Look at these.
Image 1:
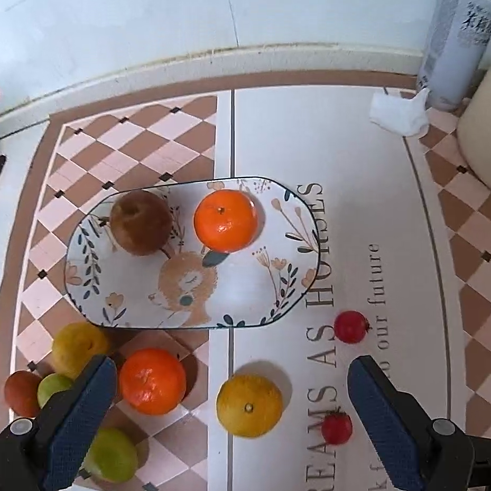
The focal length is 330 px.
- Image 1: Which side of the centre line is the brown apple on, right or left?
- Left.
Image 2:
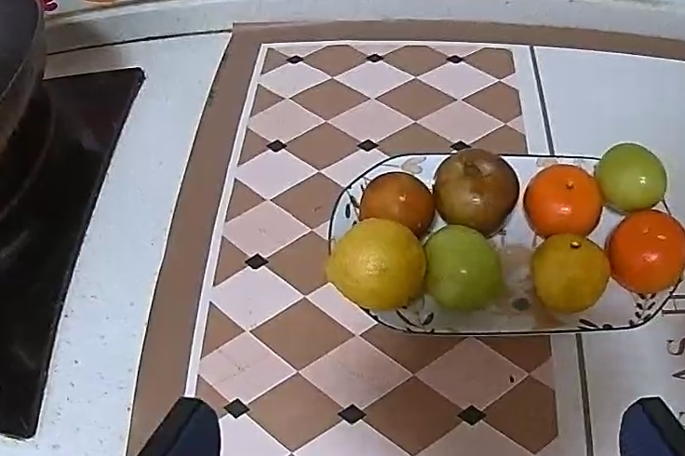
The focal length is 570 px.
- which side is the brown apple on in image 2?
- Right.
